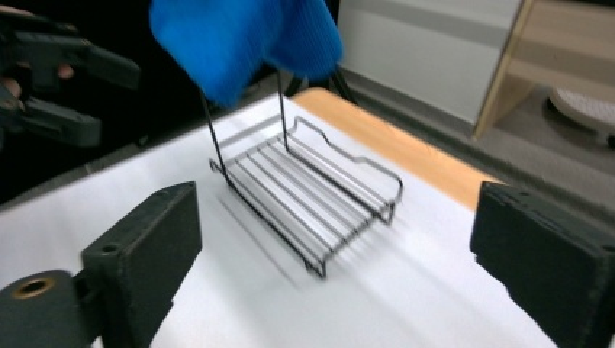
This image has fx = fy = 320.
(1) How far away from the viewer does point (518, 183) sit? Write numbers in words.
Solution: one hundred twenty-three centimetres
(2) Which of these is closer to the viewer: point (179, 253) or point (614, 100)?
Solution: point (179, 253)
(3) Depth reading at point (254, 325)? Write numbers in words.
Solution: thirty centimetres
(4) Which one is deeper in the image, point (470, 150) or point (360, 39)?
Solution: point (360, 39)
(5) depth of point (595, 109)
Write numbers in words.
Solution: one hundred thirty-six centimetres
